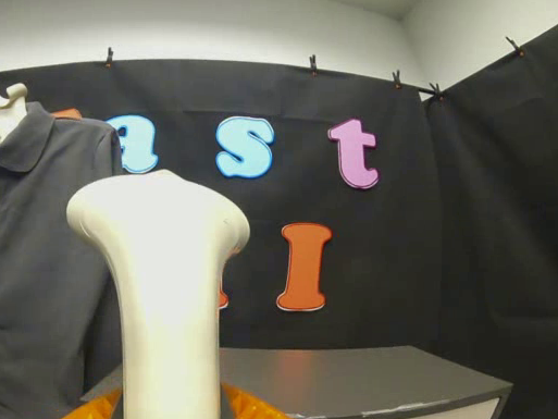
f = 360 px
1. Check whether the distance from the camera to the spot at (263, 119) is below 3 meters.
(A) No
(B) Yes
B
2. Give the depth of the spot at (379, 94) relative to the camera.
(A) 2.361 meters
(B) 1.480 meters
B
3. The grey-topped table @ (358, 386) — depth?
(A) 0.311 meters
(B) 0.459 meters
B
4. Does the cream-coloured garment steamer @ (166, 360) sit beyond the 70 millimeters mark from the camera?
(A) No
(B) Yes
B
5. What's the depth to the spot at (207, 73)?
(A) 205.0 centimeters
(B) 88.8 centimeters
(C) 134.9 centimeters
C
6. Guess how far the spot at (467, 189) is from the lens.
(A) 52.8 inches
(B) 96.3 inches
A
